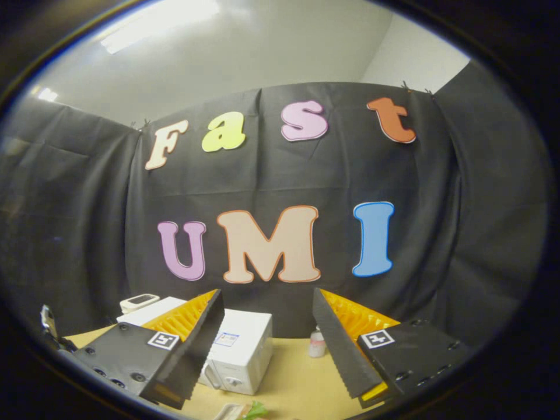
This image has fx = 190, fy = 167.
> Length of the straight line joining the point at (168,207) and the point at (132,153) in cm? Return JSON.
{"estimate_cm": 57.4}
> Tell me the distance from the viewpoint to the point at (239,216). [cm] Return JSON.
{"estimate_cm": 66.0}
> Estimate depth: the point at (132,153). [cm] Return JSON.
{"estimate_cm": 84.4}
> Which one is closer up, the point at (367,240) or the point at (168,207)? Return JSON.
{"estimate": "point at (367,240)"}
